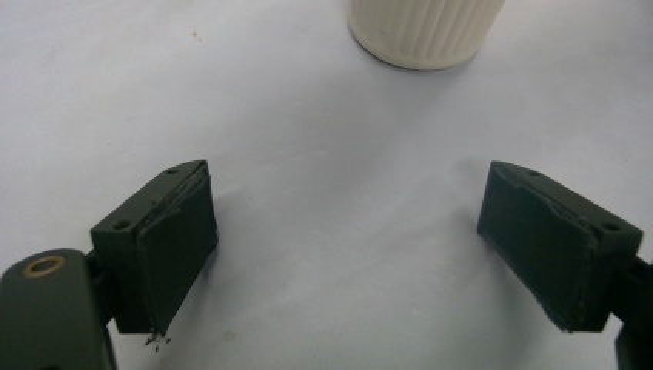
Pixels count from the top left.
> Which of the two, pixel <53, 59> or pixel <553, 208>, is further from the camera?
pixel <53, 59>
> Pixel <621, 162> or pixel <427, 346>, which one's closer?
pixel <427, 346>
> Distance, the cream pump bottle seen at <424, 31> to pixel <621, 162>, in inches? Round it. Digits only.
3
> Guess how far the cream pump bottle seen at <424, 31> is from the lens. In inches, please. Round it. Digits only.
5
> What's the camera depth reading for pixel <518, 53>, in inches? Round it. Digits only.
5
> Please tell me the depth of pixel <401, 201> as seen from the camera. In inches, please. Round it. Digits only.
4
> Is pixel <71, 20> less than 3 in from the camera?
No.
